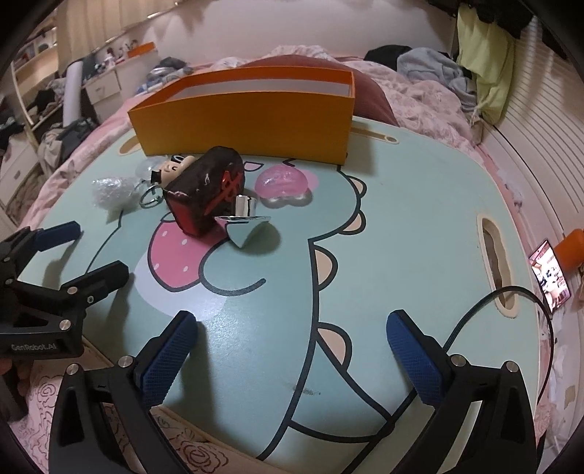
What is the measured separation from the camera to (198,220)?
127mm

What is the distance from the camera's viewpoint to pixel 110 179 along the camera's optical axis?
14.5cm

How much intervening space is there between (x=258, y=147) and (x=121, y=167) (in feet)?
0.62

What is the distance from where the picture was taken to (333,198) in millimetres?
166

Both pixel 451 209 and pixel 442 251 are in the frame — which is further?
pixel 451 209

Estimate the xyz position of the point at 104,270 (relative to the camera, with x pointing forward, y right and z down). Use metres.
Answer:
(0.103, -0.116, 0.014)

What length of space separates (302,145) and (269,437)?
20.7cm

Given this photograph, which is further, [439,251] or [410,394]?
[439,251]

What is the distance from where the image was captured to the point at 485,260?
5.17 inches

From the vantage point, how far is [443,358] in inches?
2.40

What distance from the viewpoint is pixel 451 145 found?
1.272 feet

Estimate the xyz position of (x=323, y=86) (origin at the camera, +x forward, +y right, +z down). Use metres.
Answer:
(0.224, 0.040, -0.201)

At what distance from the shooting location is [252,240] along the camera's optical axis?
0.14 m

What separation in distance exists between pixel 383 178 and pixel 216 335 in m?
0.18

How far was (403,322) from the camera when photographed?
89mm

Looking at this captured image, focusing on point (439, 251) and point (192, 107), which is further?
point (192, 107)

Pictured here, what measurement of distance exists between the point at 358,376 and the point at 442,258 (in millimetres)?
101

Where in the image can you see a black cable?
(476,310)
